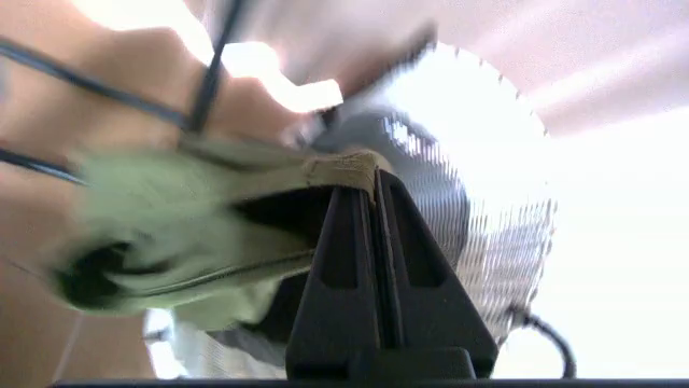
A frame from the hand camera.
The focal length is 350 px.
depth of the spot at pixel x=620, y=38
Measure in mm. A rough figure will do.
Looks like 542 millimetres.
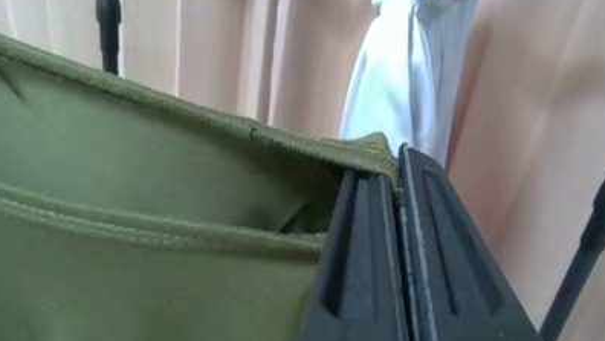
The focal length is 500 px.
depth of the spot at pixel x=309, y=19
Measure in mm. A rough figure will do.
Looks like 912 millimetres.
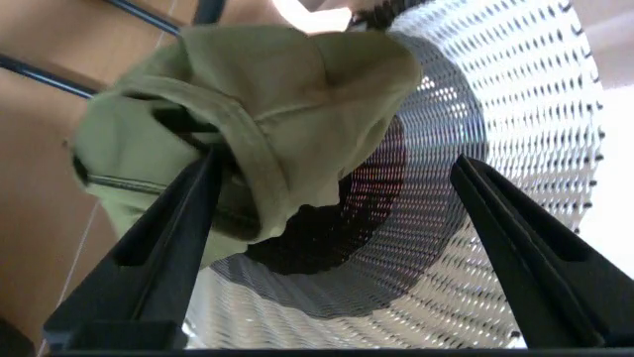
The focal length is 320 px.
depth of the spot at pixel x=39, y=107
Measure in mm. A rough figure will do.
Looks like 475 millimetres.
